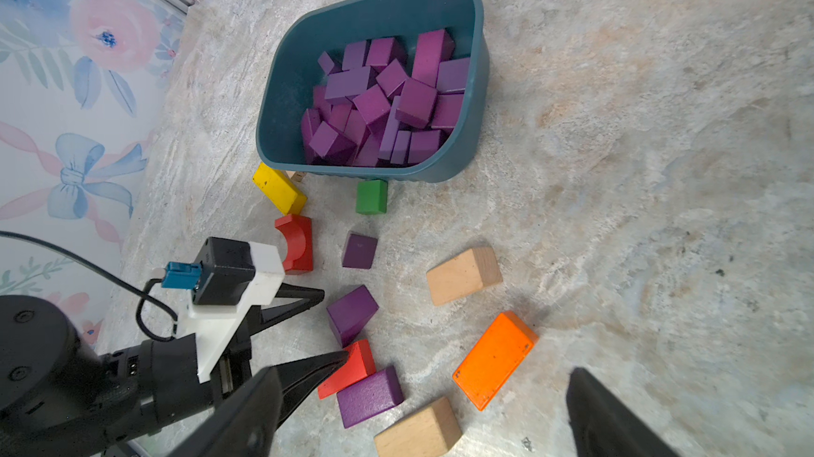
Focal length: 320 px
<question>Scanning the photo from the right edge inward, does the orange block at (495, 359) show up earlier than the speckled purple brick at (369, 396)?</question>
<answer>yes</answer>
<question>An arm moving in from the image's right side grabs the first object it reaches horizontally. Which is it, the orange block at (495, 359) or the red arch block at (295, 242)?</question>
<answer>the orange block</answer>
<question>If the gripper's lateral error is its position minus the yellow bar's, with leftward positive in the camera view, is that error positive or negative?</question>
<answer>negative</answer>
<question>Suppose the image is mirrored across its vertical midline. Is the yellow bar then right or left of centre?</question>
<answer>right</answer>
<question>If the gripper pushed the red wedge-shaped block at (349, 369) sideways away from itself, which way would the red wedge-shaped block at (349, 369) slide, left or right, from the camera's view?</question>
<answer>left</answer>
